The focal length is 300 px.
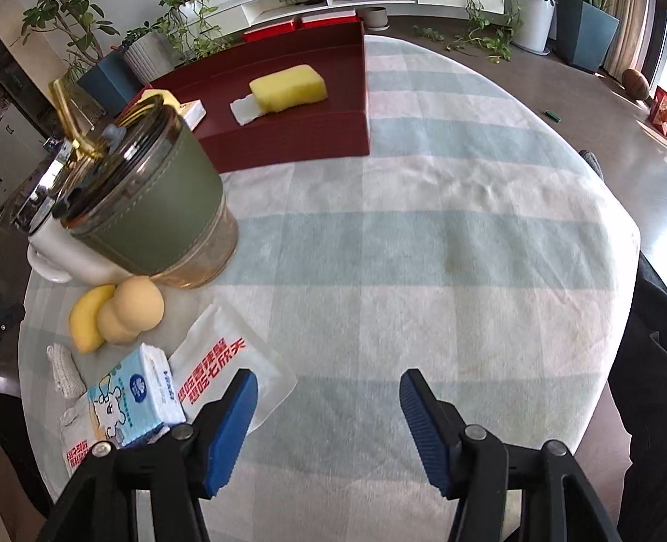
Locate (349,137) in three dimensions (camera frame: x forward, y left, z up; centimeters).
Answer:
(19.8, -1.2, 9.6)

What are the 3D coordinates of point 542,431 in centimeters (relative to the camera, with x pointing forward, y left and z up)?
(11.1, -11.3, -8.2)

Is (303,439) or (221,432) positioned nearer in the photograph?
(221,432)

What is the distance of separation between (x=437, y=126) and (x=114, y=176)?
0.23 m

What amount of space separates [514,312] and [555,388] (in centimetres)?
5.1

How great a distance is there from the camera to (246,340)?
0.522 feet

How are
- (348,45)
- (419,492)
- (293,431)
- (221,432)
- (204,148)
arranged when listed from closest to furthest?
(221,432), (419,492), (293,431), (204,148), (348,45)

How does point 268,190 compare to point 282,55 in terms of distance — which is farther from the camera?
point 282,55

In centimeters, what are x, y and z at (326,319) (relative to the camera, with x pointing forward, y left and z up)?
(16.2, 0.4, -2.7)

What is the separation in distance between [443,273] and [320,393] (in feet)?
0.31

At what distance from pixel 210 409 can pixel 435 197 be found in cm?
17.7

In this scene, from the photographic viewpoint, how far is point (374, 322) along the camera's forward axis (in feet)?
0.51

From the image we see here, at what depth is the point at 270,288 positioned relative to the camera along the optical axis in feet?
0.58

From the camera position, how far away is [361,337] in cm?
15.4

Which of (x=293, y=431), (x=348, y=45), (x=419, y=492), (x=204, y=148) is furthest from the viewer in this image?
(x=348, y=45)

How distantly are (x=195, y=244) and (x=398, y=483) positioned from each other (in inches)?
6.50

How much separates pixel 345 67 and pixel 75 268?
0.34 m

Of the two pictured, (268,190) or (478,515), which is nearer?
(478,515)

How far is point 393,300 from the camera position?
16.0 cm

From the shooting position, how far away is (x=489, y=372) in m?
0.13

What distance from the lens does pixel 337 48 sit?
0.32 m

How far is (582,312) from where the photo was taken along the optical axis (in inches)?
5.23

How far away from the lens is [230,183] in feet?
0.75
